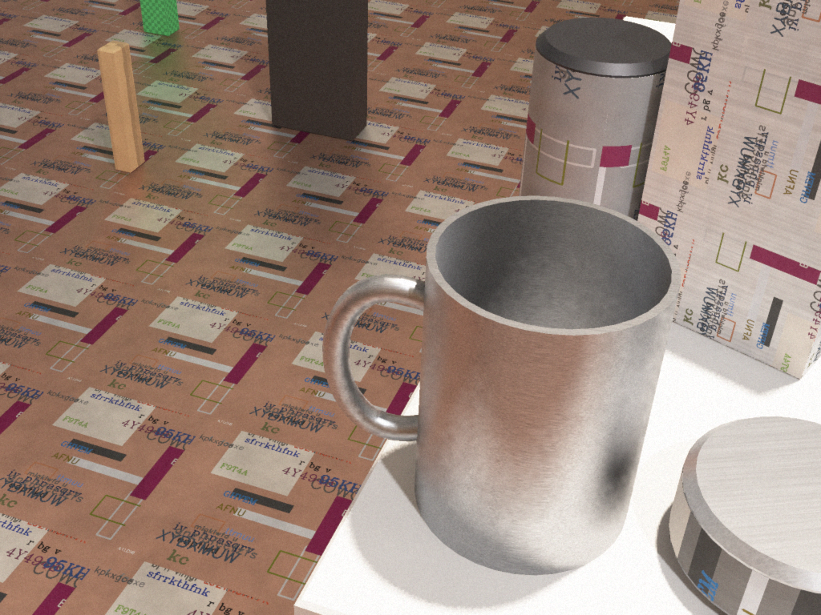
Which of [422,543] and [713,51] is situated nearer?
[422,543]

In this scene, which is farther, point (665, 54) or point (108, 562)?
point (108, 562)

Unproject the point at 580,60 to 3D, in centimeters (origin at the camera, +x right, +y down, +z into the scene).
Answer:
(7.6, -11.0, 44.7)

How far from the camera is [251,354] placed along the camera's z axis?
5.799 ft

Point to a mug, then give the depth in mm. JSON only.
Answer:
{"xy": [520, 391], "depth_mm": 317}

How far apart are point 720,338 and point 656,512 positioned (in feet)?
0.399

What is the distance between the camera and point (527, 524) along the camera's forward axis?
35.0 cm

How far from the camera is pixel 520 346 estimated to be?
0.307 metres

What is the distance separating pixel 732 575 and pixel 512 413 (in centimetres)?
9.6

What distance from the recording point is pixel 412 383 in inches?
67.67

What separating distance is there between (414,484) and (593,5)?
315.9cm

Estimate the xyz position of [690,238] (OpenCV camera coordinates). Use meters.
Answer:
(0.130, -0.032, 0.467)

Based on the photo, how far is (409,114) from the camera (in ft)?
8.482

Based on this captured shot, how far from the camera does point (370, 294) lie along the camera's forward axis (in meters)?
0.349

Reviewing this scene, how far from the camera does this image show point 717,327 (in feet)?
1.573

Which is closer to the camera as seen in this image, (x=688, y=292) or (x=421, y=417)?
(x=421, y=417)

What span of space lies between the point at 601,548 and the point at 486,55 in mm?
2684

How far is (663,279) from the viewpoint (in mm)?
343
